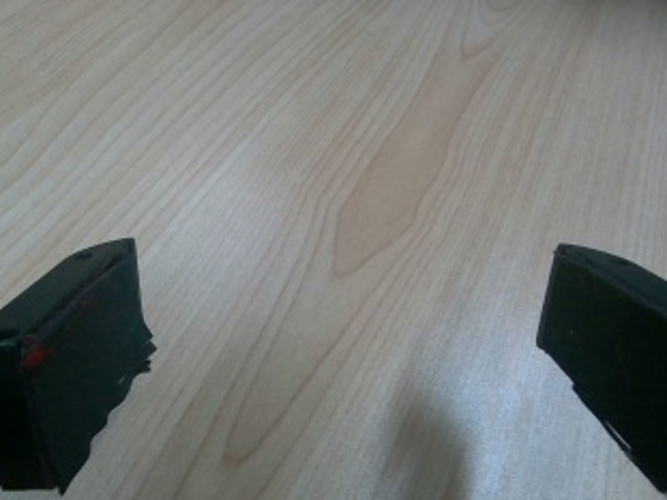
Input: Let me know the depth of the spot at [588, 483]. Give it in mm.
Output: 114
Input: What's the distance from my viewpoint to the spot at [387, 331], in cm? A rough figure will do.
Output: 13
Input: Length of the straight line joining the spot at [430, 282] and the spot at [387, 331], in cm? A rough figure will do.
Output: 2
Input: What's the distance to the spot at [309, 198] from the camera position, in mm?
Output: 154
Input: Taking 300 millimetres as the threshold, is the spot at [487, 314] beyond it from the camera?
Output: no
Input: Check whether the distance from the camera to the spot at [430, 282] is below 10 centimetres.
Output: no
